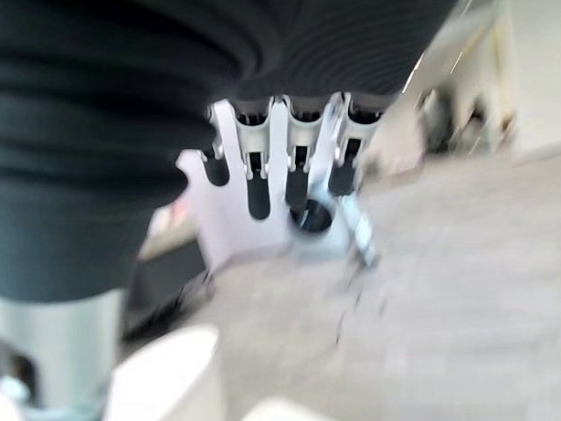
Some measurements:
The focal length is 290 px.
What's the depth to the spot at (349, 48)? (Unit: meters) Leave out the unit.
0.072
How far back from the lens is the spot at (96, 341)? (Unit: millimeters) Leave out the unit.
75
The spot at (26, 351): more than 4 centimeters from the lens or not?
yes
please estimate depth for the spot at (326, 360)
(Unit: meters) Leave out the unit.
1.074
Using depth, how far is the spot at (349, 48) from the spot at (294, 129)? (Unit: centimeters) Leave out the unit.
6.7
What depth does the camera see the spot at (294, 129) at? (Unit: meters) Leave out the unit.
0.138
